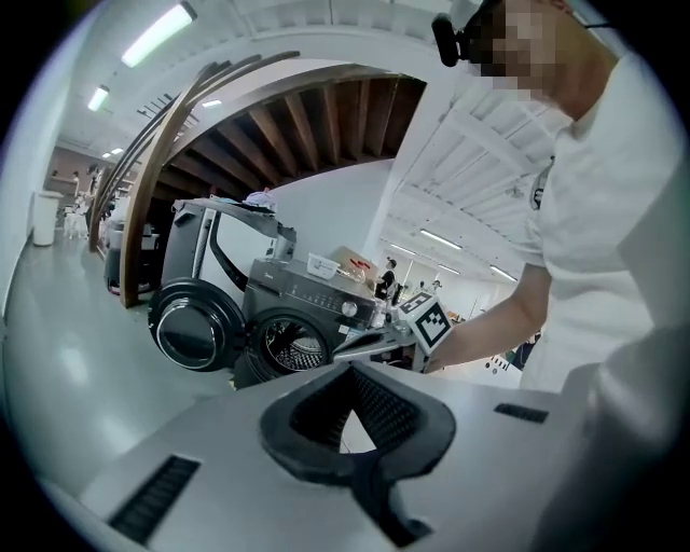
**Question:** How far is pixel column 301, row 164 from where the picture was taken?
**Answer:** 5.9 ft

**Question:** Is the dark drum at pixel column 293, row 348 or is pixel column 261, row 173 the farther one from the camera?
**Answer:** Pixel column 261, row 173

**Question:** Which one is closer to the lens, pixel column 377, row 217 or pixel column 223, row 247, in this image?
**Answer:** Pixel column 223, row 247

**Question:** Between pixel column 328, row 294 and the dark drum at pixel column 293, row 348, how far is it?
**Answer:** 2.4 ft

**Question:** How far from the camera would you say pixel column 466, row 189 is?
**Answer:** 6.3 ft

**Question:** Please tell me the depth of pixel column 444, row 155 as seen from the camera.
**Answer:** 5.0 ft

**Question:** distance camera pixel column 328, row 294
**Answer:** 2.2 ft

